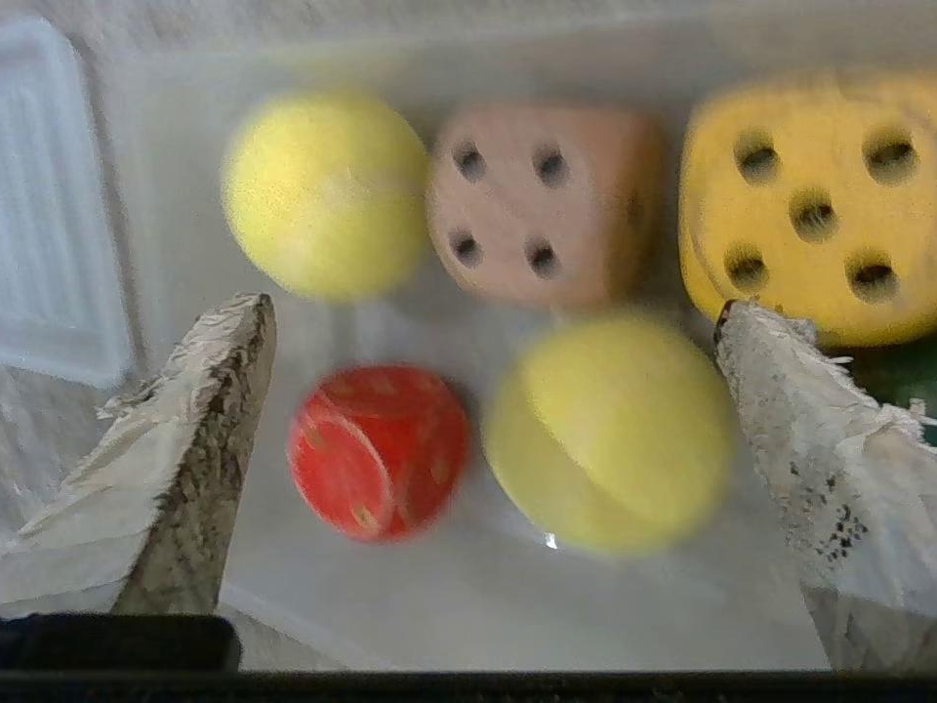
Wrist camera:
> Is the small red rounded die at (x=377, y=452)'s width bigger than 4 cm?
yes
> Checking: how far is the small red rounded die at (x=377, y=452) from my camera right now in centimetres? Digits only.
20.7
